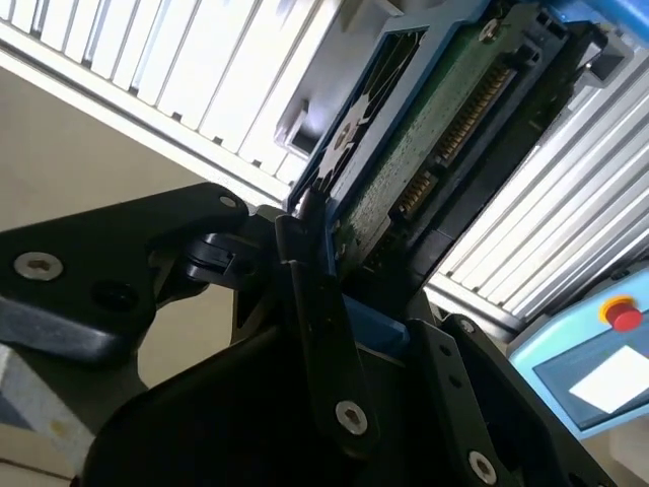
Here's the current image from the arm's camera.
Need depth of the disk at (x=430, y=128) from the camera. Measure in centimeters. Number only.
11

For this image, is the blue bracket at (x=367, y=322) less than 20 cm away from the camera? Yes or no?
Yes

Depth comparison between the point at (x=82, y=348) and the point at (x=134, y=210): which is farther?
point at (x=134, y=210)

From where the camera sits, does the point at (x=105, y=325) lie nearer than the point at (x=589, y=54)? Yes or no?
Yes

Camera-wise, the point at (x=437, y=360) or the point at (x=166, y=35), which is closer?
point at (x=437, y=360)

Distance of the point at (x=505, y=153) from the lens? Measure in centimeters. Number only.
10

